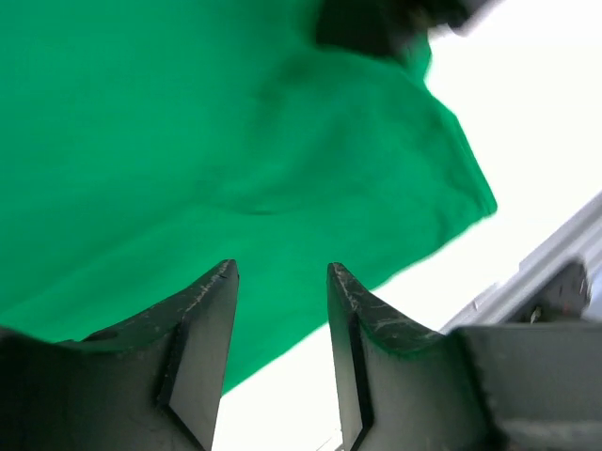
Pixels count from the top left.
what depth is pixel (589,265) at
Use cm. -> ~44 cm
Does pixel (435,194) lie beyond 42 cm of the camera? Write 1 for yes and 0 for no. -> 0
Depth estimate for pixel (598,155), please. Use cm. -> ~42 cm
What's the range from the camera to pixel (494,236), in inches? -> ~14 in
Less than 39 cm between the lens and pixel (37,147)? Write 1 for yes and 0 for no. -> 1
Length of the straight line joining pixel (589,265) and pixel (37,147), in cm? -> ~56 cm
